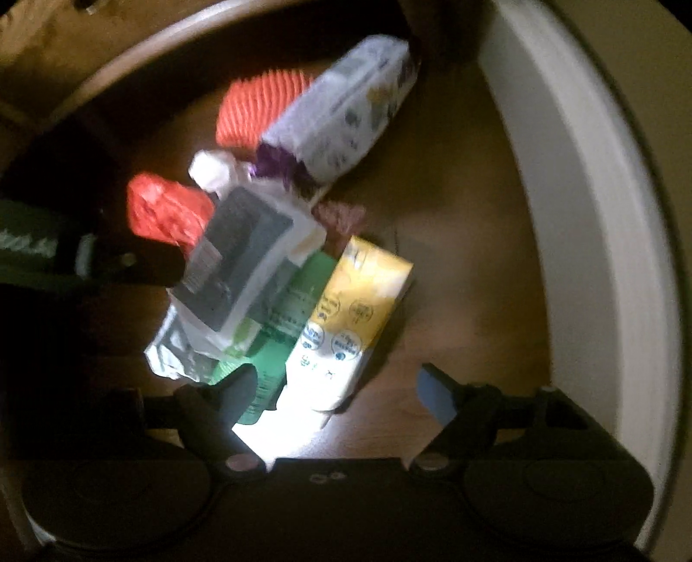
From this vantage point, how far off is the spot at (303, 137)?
215 millimeters
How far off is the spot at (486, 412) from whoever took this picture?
74 millimeters
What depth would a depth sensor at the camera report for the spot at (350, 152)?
241 millimeters
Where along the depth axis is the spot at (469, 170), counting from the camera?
240 millimeters
